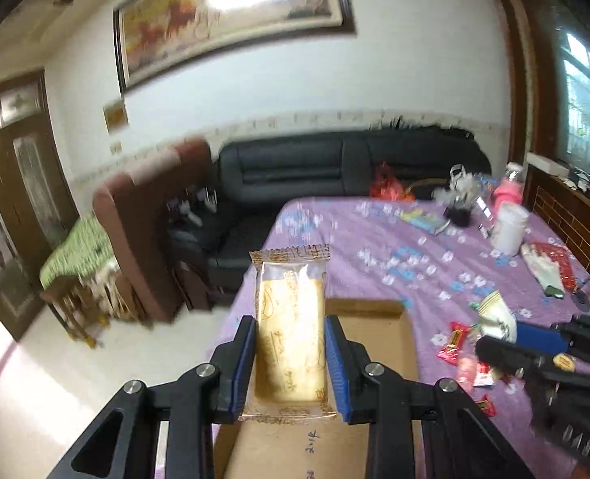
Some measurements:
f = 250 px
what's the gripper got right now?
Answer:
a pale snack in a clear wrapper
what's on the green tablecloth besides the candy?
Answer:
The tablecloth is purple with a flower pattern, not green, and it has a white cup and a pink bottle on it, among other things.
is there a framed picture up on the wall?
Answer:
Yes, a large framed picture hangs high on the wall.
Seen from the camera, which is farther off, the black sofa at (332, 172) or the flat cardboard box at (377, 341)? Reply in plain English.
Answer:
The black sofa is the farther one.
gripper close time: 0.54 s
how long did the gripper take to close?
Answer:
0.54 s
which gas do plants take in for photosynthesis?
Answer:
carbon dioxide
